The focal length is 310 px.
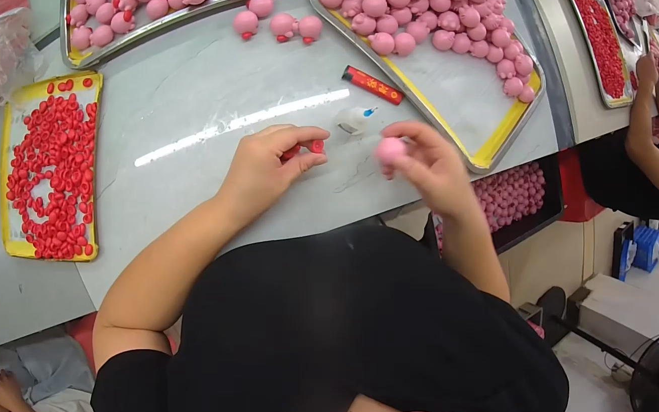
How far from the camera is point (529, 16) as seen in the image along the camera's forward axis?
0.416m

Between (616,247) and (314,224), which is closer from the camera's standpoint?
(314,224)

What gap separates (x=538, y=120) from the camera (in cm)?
43.8

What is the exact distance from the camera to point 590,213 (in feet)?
3.109

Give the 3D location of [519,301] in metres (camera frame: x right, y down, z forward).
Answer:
(1.218, 0.585, 1.627)

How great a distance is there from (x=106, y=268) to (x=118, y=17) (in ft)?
1.068

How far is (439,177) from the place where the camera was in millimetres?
295

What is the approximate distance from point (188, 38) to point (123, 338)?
35.7 centimetres

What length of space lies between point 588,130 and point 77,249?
938 millimetres

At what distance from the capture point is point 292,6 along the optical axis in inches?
12.97

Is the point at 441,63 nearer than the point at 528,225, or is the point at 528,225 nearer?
the point at 441,63

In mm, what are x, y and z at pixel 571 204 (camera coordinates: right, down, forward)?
(958, -29, 942)

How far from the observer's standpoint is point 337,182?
0.375 m

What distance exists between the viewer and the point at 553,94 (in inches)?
17.45

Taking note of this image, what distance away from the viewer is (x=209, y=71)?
0.327m

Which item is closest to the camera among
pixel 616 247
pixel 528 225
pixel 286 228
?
pixel 286 228

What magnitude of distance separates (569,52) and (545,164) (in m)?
0.565

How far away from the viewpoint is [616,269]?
6.031 feet

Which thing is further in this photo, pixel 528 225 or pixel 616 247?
pixel 616 247

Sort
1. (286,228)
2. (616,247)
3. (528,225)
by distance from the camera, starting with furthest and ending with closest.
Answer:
1. (616,247)
2. (528,225)
3. (286,228)

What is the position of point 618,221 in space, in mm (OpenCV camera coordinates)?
(2385, 57, 1682)

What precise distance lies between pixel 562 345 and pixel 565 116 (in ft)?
6.595

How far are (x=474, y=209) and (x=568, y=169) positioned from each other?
999 mm
